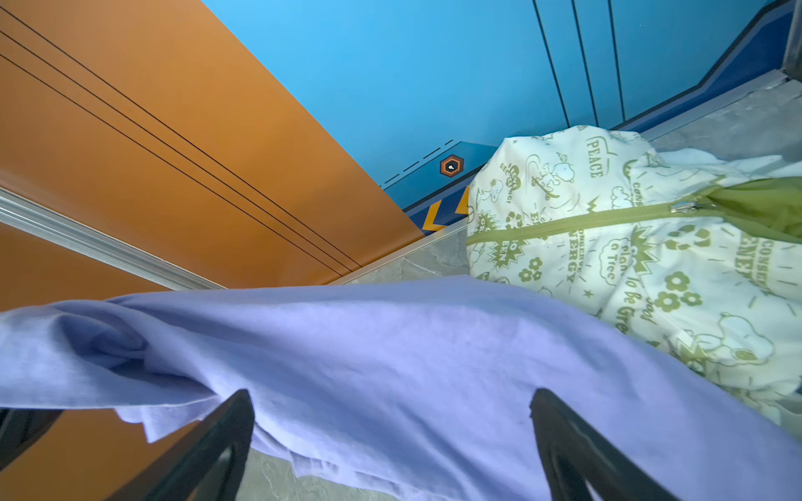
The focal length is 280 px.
the cloth @ (432, 428) lateral side vs the fingertips	Right
the cloth @ (432, 428) vertical alignment error from the gripper axis, hand camera	Down: 17.4 centimetres
gripper advance to level with the cloth @ (432, 428)	9.8 centimetres
